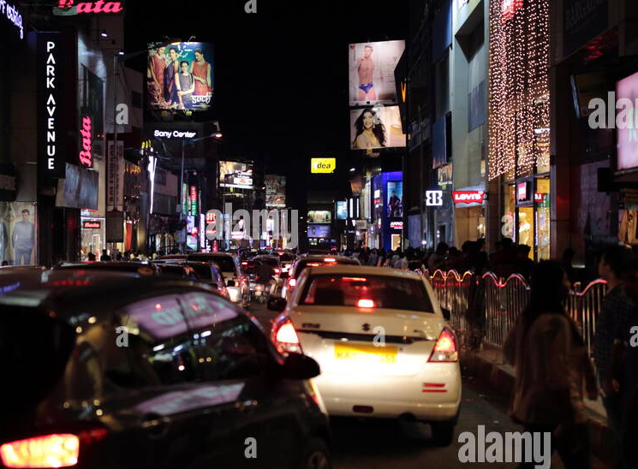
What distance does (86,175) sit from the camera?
52196mm

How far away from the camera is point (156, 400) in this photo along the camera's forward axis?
4.62 m

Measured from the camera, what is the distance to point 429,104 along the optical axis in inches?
2379

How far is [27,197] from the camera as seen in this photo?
42635 millimetres

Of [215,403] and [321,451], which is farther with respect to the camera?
[321,451]

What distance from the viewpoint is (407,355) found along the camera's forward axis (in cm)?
976

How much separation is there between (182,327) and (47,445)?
4.86 feet

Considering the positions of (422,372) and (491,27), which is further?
(491,27)

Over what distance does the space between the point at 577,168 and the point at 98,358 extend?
23.7 meters

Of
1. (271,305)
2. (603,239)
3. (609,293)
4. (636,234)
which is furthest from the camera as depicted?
(603,239)

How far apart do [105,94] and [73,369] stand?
57874 millimetres

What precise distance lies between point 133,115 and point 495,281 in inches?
2525

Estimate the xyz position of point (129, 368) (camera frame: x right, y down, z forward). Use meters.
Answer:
(-0.85, 0.60, 4.55)

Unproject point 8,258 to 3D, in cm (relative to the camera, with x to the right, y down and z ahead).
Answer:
(-1313, 102, 4253)

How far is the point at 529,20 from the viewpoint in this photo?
98.1ft

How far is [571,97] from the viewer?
26933mm

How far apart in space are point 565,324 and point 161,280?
8.78ft

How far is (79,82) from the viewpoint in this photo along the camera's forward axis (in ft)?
164

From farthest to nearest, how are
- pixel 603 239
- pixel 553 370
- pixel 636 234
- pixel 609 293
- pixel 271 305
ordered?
pixel 603 239
pixel 636 234
pixel 271 305
pixel 609 293
pixel 553 370

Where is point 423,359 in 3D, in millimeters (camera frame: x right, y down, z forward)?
(991, 1187, 9789)

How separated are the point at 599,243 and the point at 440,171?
2951 cm

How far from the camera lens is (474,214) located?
157ft

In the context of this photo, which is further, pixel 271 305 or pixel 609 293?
pixel 271 305
